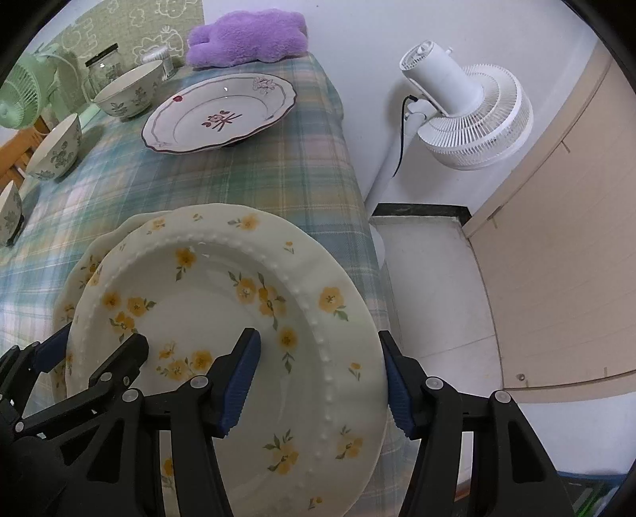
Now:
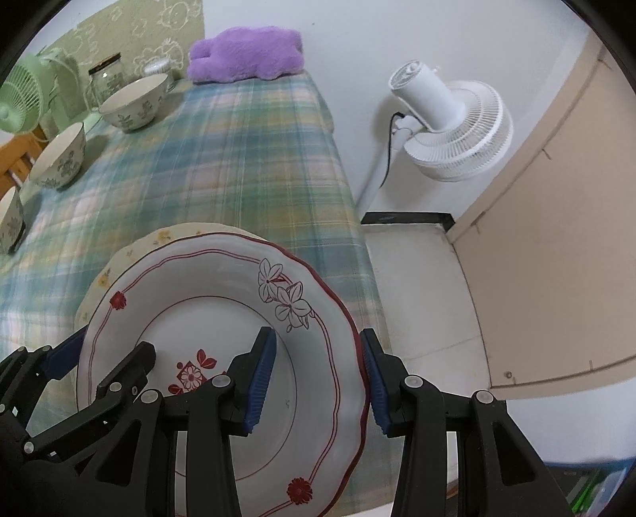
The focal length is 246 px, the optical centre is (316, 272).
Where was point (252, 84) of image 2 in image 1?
[252, 67]
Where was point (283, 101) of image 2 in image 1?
[284, 82]
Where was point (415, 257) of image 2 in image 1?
[429, 251]
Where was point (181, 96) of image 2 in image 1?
[179, 82]
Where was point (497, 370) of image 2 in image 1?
[510, 372]
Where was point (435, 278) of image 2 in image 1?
[450, 273]
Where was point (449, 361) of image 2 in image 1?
[462, 360]
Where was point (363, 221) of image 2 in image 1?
[375, 212]
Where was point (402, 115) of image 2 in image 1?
[415, 99]
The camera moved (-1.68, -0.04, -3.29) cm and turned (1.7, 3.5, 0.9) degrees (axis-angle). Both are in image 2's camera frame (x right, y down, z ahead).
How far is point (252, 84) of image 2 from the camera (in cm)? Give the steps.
In image 1: (252, 67)
Lens distortion: too large to triangulate
Depth ≈ 34.0 cm
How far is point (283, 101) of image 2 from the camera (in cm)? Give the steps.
In image 1: (284, 82)
Lens distortion: too large to triangulate
Depth ≈ 31.5 cm
